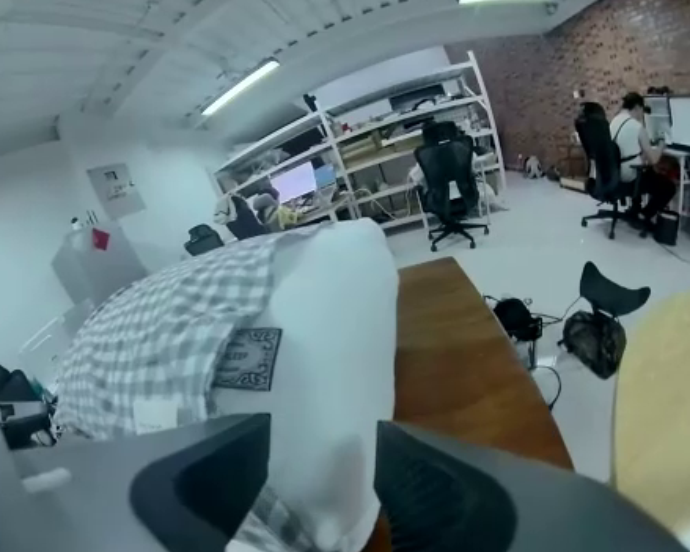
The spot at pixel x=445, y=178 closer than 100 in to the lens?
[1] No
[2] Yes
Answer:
2
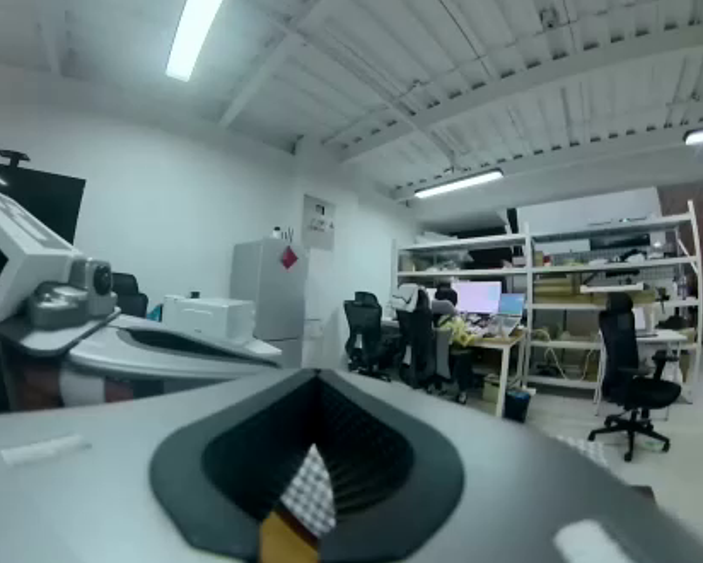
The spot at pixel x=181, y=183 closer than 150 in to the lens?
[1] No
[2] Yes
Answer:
2
